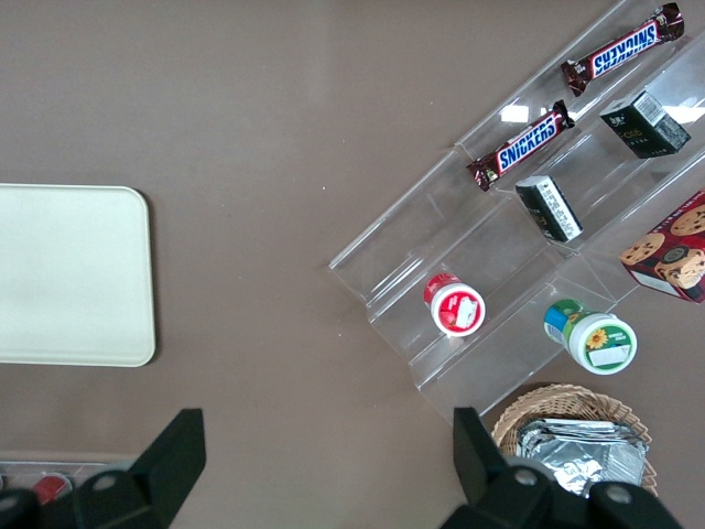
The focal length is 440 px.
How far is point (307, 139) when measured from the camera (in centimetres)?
57.3

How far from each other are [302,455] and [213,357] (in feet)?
0.645

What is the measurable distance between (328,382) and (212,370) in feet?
0.553

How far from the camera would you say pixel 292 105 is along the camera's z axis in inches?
22.28

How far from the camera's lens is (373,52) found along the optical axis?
553 mm

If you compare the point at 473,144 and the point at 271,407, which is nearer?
the point at 473,144

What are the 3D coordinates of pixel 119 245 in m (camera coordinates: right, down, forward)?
(-0.327, -0.022, 0.600)

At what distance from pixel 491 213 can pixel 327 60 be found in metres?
0.290

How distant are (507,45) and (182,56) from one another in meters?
0.411

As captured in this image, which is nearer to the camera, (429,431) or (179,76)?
(179,76)

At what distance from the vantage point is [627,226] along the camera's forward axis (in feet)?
1.727

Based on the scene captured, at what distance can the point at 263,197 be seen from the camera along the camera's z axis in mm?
586

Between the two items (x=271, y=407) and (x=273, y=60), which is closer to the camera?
(x=273, y=60)

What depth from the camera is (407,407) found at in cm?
63.1

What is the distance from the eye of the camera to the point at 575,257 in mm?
496

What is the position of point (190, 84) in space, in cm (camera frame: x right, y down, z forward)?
(-21.8, -22.8, 56.6)

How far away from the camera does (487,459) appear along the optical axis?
109mm

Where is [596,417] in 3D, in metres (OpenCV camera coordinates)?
(0.321, 0.211, 0.596)

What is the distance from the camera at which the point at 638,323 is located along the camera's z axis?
60.5cm

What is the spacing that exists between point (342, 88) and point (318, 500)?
0.593 metres

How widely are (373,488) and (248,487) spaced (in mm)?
189
